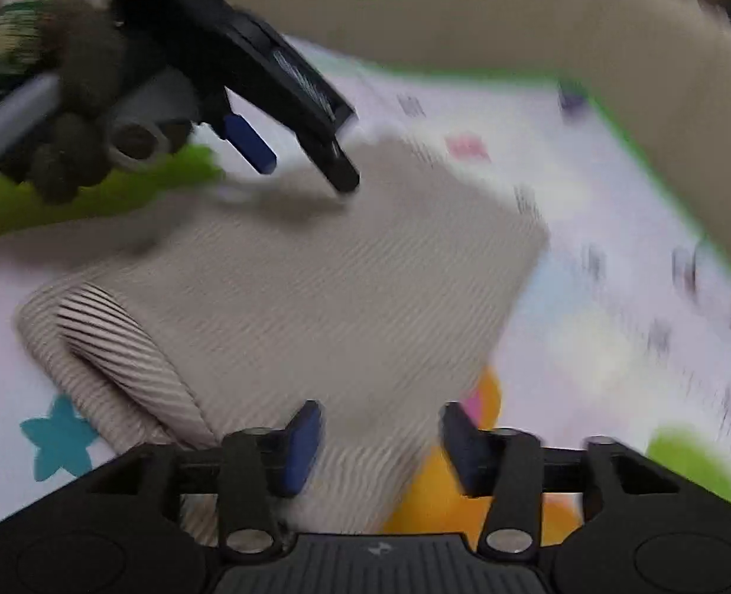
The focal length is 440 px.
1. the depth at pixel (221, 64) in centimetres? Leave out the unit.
17.2
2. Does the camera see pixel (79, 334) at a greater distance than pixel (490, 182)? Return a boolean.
False
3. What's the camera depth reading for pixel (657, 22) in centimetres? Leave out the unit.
41.8
